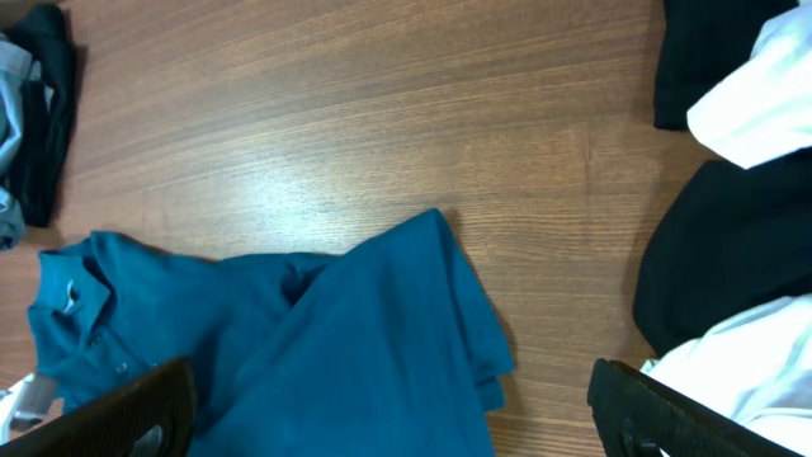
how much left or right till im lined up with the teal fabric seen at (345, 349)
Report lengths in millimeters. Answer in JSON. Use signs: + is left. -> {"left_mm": 47}
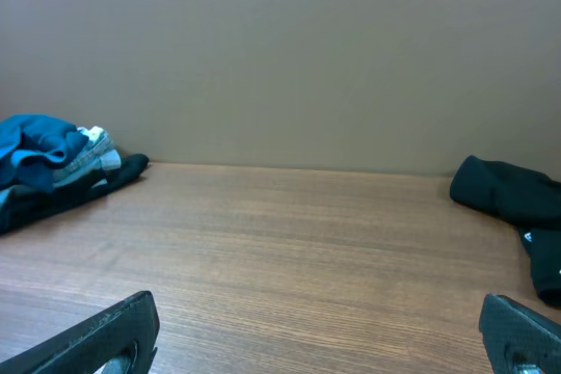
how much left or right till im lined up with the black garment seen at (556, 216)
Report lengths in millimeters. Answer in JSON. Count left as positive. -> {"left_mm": -273}
